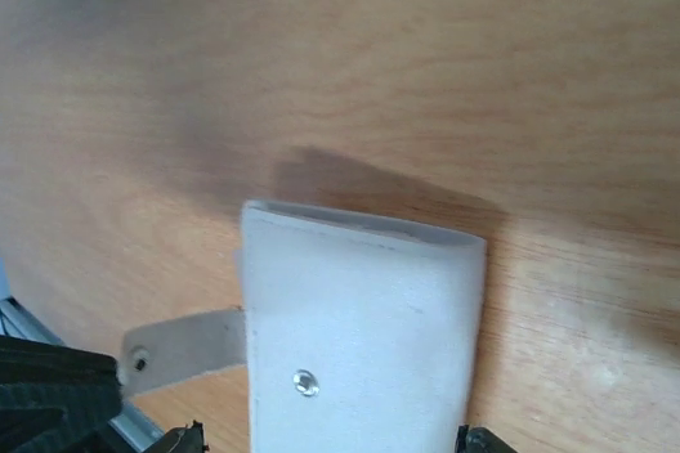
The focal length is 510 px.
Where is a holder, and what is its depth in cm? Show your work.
Position in the image: (362, 394)
Edges: (123, 349), (467, 401)
Apparent span = √((467 - 123)² + (401 - 349)²) = 348 px
True span ≈ 9.7 cm
Distance from the camera = focal length × true span / apparent span = 510 × 9.7 / 348 = 14.2 cm
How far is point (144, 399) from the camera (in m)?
0.35
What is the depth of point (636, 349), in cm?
10.7
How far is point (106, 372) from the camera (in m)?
0.14
